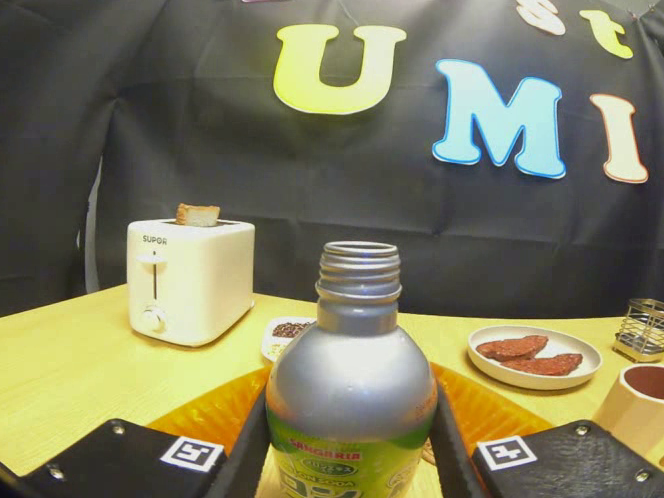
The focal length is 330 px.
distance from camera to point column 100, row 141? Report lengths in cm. 64.8
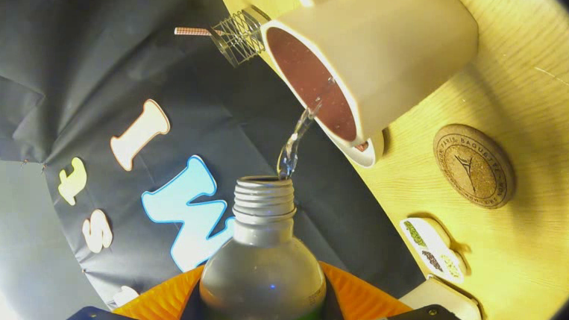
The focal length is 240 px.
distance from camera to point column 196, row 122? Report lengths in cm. 70.7
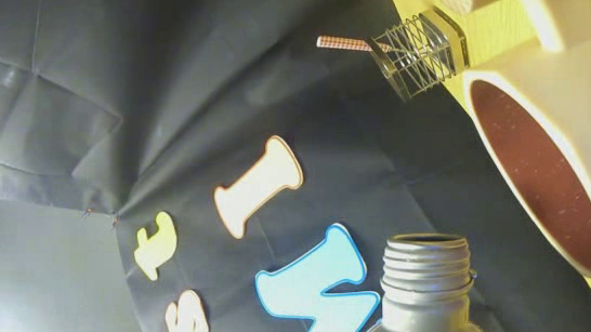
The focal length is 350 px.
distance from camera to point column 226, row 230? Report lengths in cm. 91.7
